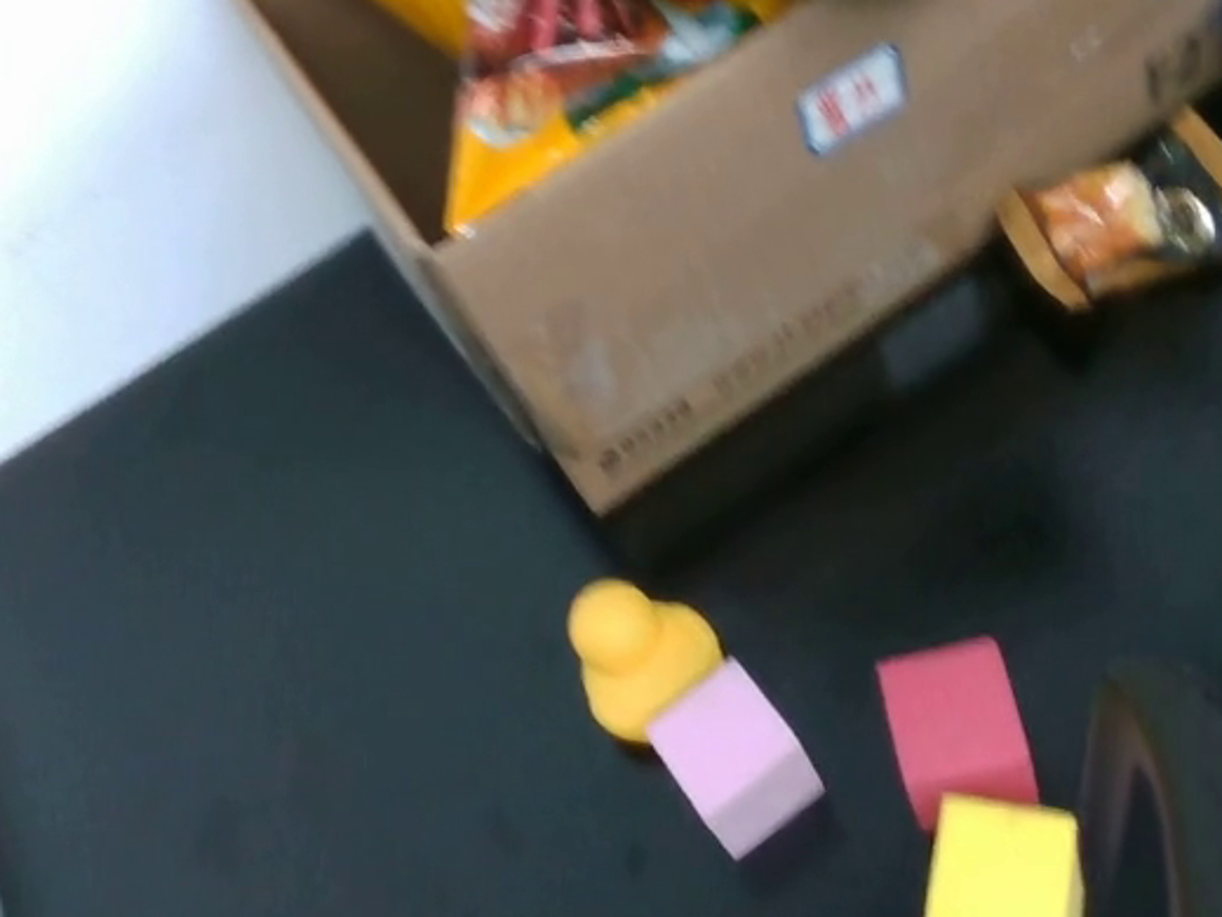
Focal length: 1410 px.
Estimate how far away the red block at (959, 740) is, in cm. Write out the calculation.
True size ≈ 4.2 cm
Edges: (935, 650), (974, 792)
Size in the image = √((974 − 935)² + (792 − 650)²) = 147 px
Depth = focal length × true size / size in the image = 1410 × 4.2 / 147 = 40.3 cm
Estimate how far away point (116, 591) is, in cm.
57.2
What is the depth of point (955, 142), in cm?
49.0
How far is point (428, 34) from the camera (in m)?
0.488
